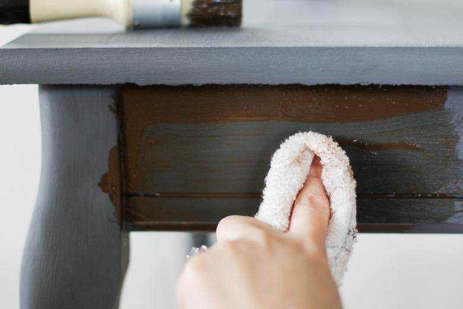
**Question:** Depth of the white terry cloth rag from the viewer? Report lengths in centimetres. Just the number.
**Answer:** 61.4

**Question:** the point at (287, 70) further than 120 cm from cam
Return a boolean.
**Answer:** False

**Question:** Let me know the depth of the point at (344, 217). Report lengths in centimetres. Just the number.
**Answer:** 59.7

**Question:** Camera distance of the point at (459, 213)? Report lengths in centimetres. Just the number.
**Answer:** 67.9

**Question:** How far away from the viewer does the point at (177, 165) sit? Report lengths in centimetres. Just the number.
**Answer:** 66.1

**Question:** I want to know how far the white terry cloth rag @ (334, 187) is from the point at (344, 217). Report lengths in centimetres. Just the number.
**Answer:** 2.8

